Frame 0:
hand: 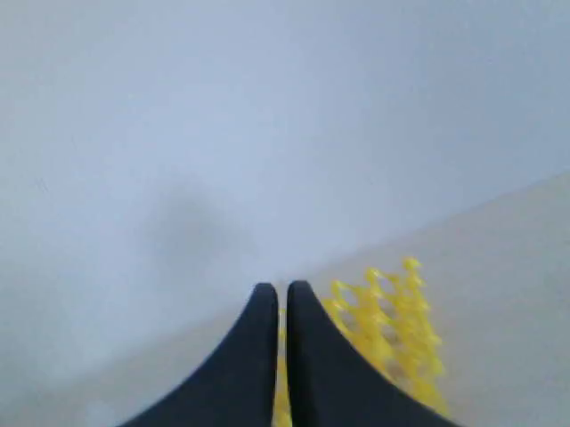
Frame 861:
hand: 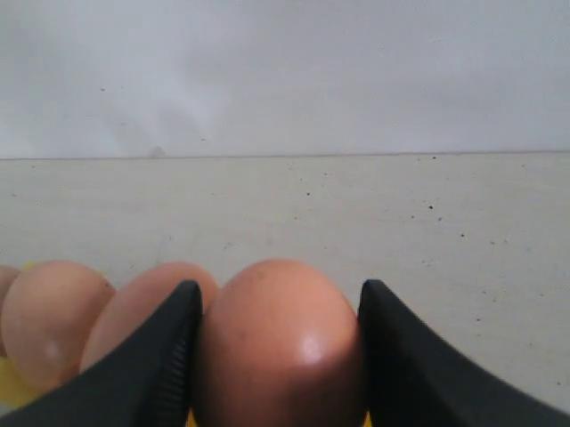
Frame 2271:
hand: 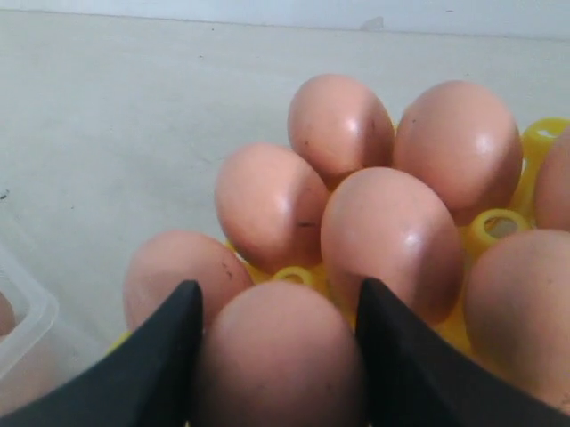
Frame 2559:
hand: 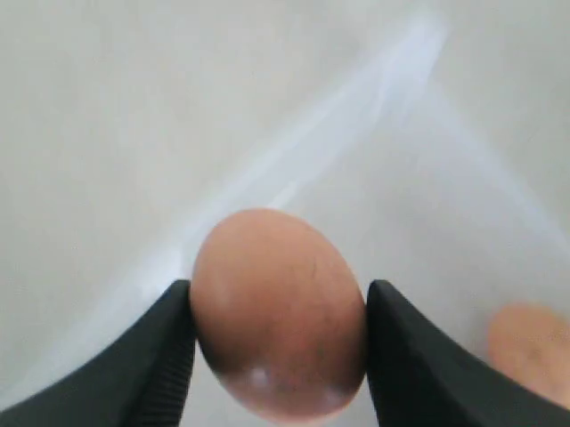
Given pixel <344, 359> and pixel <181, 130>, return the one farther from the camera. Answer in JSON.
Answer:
{"value": "pixel <181, 130>"}
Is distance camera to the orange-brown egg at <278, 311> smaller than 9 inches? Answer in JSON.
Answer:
{"value": true}
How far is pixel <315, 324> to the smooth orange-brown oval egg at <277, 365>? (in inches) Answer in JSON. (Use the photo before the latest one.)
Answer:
{"value_in": 0.5}
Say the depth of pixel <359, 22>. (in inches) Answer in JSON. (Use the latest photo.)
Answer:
{"value_in": 12.0}
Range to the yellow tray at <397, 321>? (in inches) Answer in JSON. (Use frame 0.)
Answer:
{"value_in": 19.4}
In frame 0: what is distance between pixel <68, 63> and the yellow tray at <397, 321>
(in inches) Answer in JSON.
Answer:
{"value_in": 23.1}
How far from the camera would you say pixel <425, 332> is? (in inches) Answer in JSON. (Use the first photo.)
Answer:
{"value_in": 17.9}
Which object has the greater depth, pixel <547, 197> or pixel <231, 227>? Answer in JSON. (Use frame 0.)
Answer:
{"value": "pixel <231, 227>"}
